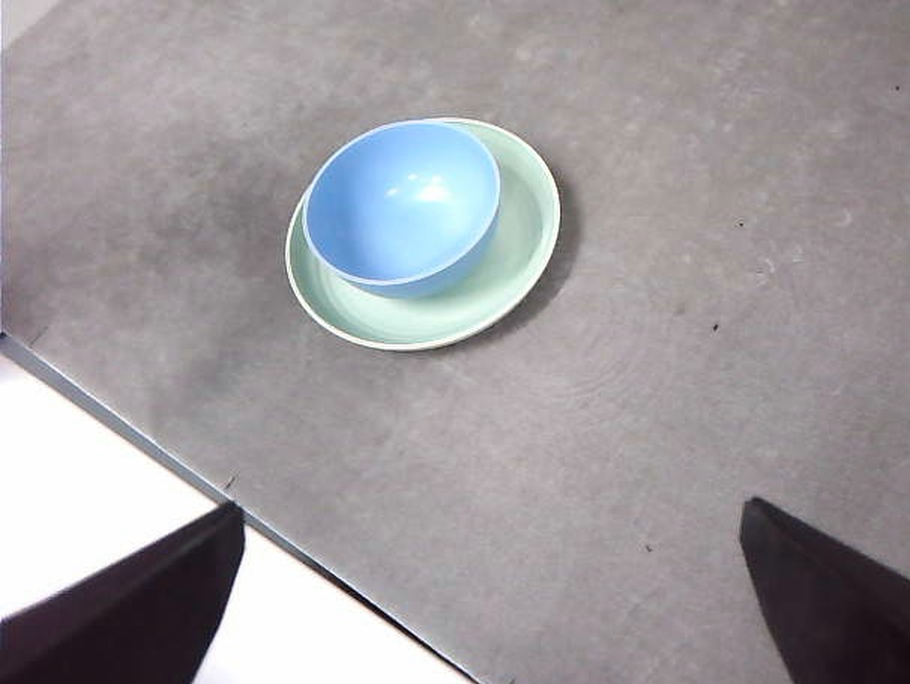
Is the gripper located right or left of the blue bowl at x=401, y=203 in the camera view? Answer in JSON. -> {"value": "right"}
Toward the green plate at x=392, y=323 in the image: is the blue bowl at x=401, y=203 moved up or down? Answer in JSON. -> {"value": "down"}
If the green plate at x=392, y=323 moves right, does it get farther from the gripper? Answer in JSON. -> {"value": false}
